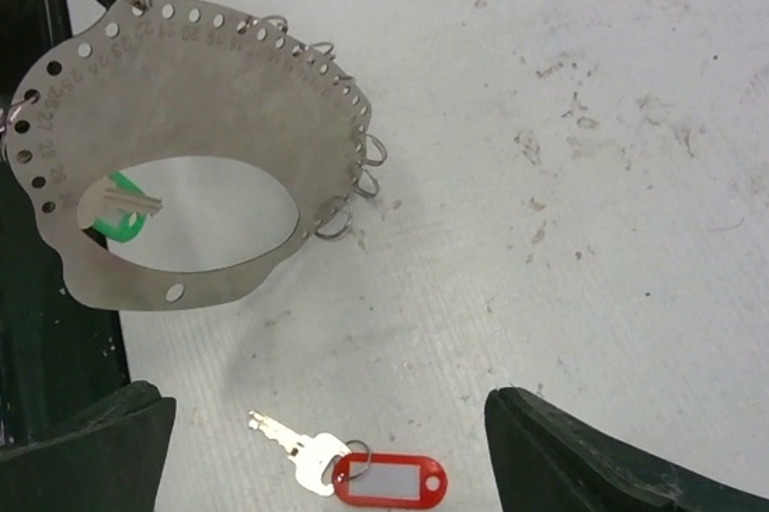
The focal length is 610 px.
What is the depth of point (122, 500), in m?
0.12
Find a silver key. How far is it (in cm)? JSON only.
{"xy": [310, 452], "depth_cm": 27.1}
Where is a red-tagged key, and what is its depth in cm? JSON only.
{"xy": [397, 483], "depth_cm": 26.0}
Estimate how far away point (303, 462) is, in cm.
27.0
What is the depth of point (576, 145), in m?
0.31
